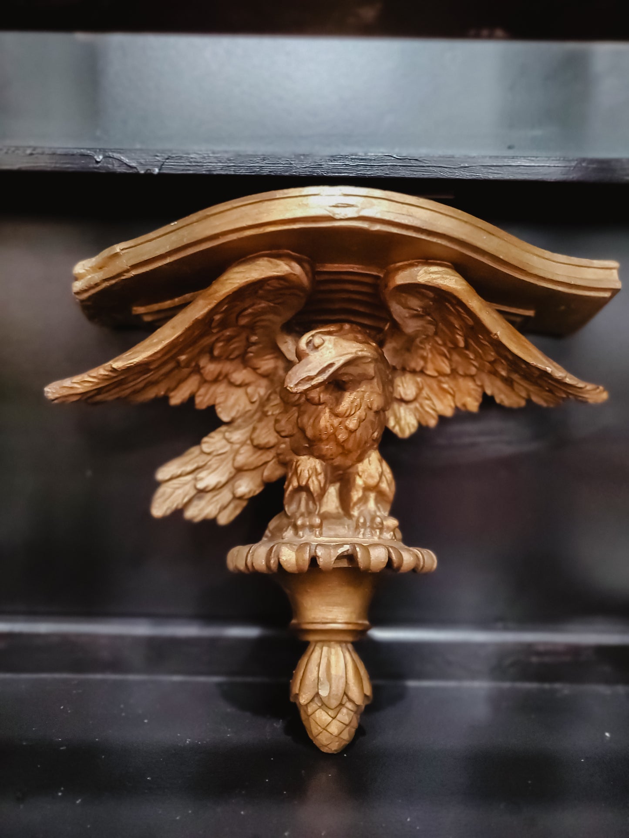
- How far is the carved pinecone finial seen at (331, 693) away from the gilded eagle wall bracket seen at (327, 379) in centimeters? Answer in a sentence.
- The Euclidean distance from the carved pinecone finial seen at (331, 693) to the gilded eagle wall bracket seen at (327, 379) measures 18 centimetres.
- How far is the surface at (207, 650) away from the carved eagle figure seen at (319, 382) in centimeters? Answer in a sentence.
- The Euclidean distance from the surface at (207, 650) to the carved eagle figure seen at (319, 382) measures 25 centimetres.
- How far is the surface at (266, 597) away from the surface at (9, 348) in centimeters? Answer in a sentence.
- The Euclidean distance from the surface at (266, 597) to the surface at (9, 348) measures 27 centimetres.
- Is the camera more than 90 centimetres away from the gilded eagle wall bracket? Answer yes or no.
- No.
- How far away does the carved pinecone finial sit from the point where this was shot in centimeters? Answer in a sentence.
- The camera's distance to the carved pinecone finial comes out to 59 centimetres.
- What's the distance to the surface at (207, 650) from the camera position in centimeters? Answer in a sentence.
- In camera coordinates, the surface at (207, 650) has a depth of 73 centimetres.
